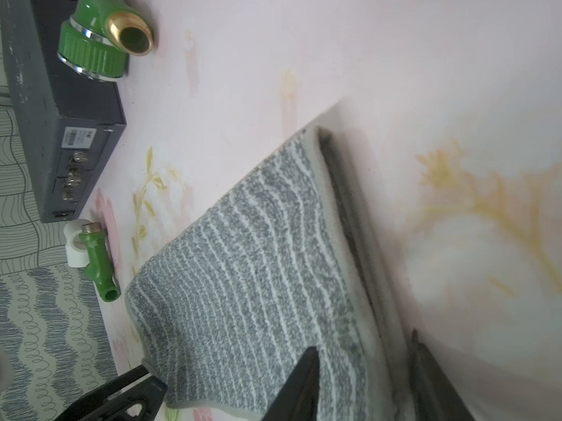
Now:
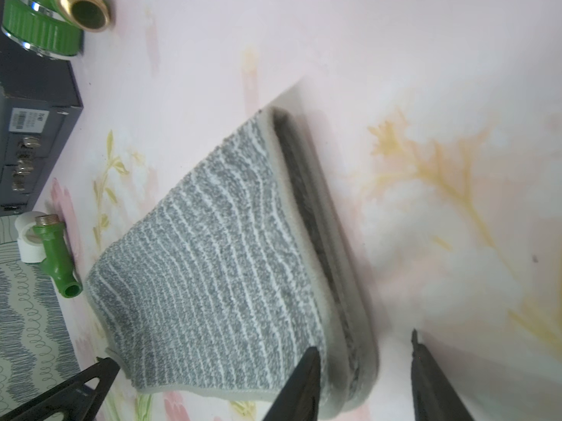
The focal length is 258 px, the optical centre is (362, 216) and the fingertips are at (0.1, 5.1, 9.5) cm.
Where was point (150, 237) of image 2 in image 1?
[187, 255]
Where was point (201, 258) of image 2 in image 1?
[236, 278]
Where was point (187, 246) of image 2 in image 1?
[223, 266]
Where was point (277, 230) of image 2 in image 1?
[320, 252]
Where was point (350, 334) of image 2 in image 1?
[392, 375]
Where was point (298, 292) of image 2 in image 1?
[334, 321]
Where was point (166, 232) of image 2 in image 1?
[202, 250]
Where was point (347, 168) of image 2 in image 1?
[390, 197]
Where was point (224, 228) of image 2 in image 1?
[260, 249]
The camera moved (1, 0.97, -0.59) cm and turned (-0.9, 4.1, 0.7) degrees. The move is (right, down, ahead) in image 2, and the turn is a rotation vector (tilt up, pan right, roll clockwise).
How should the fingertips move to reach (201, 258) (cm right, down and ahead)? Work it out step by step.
In image 1: (236, 278)
Lens distortion: small
Corrected for the turn = (236, 278) rotated by (0.9, -4.1, -0.7) degrees = (214, 278)
Parallax in y = 278 - 258 = 20 px
Pixels from centre = 278 - 216 = 62 px
Depth = (focal length * move down - pixels from centre * move ahead) / parallax = (258 * 0.97 - 62 * (-0.59)) / 20 = (250.26 - (-36.58)) / 20 = 286.84 / 20 = 14.3 cm
Right of the camera ~ -9.0 cm
Down from the camera ~ 2.1 cm
Offset = (right, down, depth) - fingertips = (-9.0, 2.1, 14.3) - (0.1, 5.1, 9.5) = (-9.1, -3.0, 4.8) cm
Between the fingers? no
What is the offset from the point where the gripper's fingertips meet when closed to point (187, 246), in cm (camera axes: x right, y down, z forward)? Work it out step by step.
In image 1: (223, 266)
Lens distortion: small, but non-square pixels can throw off triangulation
Depth by eye ~ 15.5 cm
Right of the camera = (x - centre x) * depth / focal length = (187 - 362) * 15.5 / 258 = -10.5 cm
Down from the camera = (y - centre y) * depth / focal length = (246 - 216) * 15.5 / 258 = 1.8 cm
Offset = (right, down, depth) - fingertips = (-10.5, 1.8, 15.5) - (0.1, 5.1, 9.5) = (-10.6, -3.3, 6.0) cm
Between the fingers? no
